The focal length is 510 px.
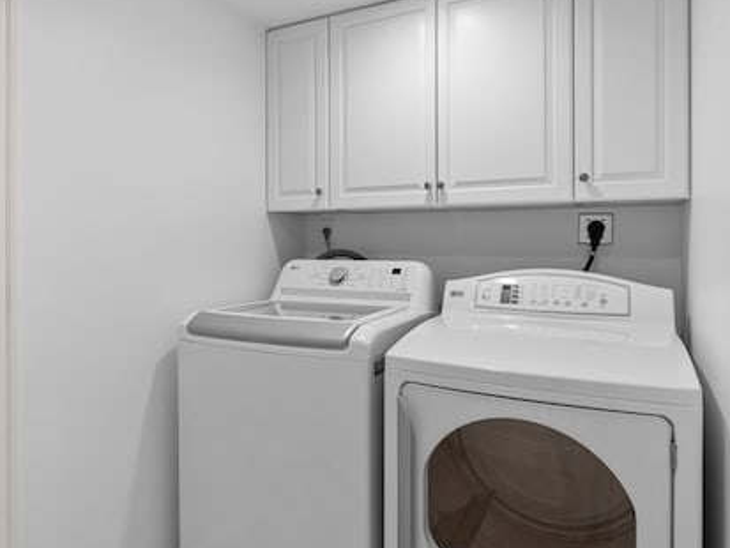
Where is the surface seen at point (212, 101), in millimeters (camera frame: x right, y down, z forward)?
(-603, -683, 1954)

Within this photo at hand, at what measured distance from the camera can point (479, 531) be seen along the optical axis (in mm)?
1409

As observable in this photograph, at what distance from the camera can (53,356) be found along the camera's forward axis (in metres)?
1.40

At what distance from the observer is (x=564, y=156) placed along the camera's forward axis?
1.80 meters

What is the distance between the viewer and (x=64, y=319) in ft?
4.67

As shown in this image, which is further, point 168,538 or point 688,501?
point 168,538

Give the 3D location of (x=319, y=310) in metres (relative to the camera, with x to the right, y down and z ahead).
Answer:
(-0.19, 0.14, 2.08)

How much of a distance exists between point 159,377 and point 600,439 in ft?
4.47

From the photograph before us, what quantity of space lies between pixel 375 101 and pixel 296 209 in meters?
0.58

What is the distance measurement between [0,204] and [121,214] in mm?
357

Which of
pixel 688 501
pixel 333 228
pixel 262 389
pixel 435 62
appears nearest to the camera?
pixel 688 501

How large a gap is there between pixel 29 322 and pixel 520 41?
5.92ft

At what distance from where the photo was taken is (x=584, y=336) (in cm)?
160

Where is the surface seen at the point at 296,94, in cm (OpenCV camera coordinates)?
(-31, -80, 221)

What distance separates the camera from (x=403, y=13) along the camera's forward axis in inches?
78.2

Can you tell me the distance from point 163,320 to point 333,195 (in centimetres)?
86

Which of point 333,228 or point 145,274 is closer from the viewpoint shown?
point 145,274

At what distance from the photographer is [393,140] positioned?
6.71ft

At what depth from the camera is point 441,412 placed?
1362 millimetres

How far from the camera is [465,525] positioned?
4.68 feet

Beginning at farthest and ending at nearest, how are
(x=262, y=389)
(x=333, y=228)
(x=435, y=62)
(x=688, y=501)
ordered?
(x=333, y=228) → (x=435, y=62) → (x=262, y=389) → (x=688, y=501)

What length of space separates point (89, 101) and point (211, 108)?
0.55 meters
